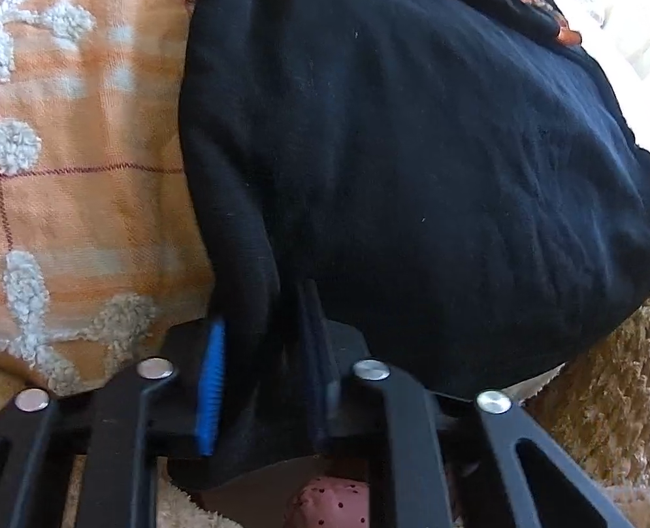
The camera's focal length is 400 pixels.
the small black garment at pixel (418, 120)–pixel (494, 85) distance	6.6 centimetres.
the small black garment at pixel (418, 120) distance from lens	14.9 centimetres.
camera depth of pixel (588, 89)	28.6 centimetres.
pixel (413, 317) depth (from camera)	13.8 centimetres.
farthest of pixel (494, 85) and pixel (370, 425)	Pixel (494, 85).
line length pixel (413, 317) to pixel (588, 89)	31.0 centimetres.
pixel (158, 162) camera range	10.8 centimetres.
camera range to pixel (309, 76)	12.5 centimetres.
